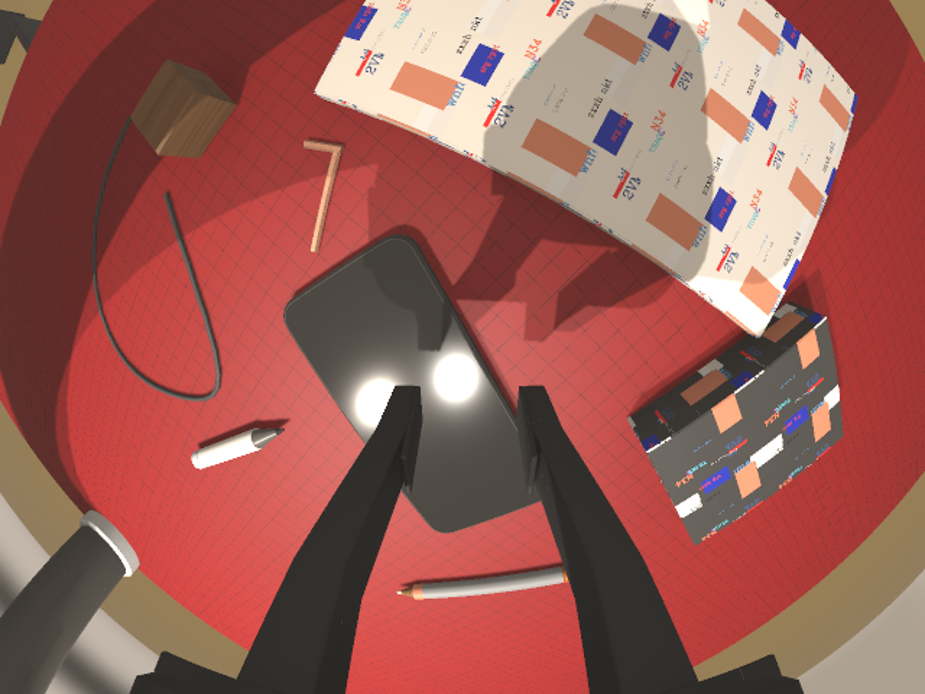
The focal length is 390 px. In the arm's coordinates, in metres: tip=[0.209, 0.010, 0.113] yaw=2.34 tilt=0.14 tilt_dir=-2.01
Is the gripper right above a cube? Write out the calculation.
Cube: at (181, 110)
Going straight down, the gripper lands at: (473, 368)
Gap right in the image ~ -0.127 m
Gap up in the image ~ 0.128 m
Image right, in the arm's axes = (cos(yaw), sin(yaw)) = (cos(2.34), sin(2.34)) = (-0.696, 0.718)
Image up, in the arm's axes = (-sin(yaw), cos(yaw)) = (-0.718, -0.696)
Move = gap right * image right + gap up * image up = -0.127 * (-0.696, 0.718) + 0.128 * (-0.718, -0.696) = (-0.004, -0.180) m
New position = tip + move = (0.209, 0.010) + (-0.004, -0.180) = (0.205, -0.170) m
Length of the move = sqrt((-0.004)**2 + (-0.180)**2) = 0.180 m
Lined up (within 0.02 m)? 0.180 >= 0.02, so no
